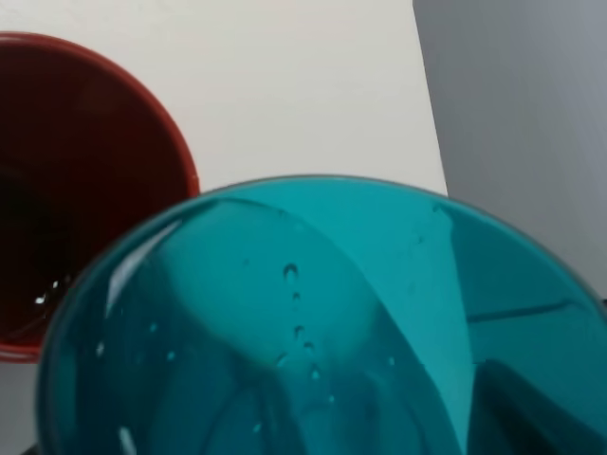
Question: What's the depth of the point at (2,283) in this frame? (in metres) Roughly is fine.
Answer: It's roughly 0.21 metres from the lens.

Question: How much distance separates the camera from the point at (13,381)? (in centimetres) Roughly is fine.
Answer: 22 centimetres or so.

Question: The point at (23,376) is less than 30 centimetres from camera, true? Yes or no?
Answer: yes

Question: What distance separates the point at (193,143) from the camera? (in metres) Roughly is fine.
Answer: Depth: 0.27 metres.

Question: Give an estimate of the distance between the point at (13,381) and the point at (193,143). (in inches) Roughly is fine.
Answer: It comes to 5 inches.

